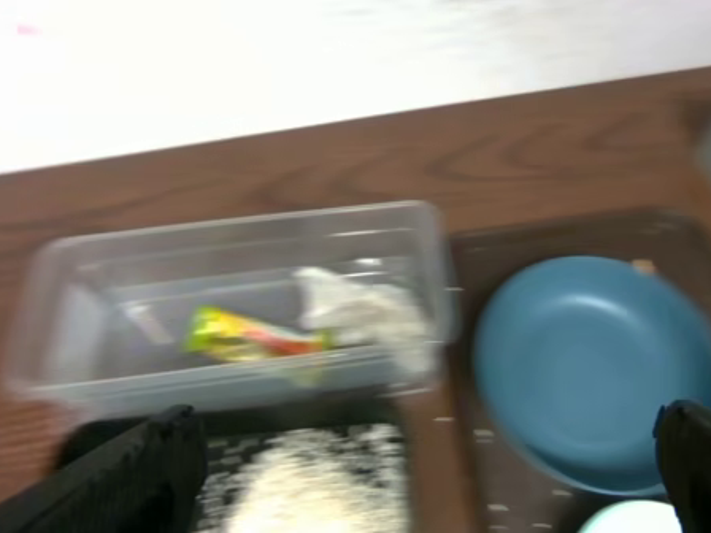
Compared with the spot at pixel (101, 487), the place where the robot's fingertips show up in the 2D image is higher.
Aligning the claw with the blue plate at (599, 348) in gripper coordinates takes 16 cm right and 22 cm down.
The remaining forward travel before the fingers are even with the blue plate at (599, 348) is 31 cm.
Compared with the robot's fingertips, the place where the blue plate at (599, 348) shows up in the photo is higher.
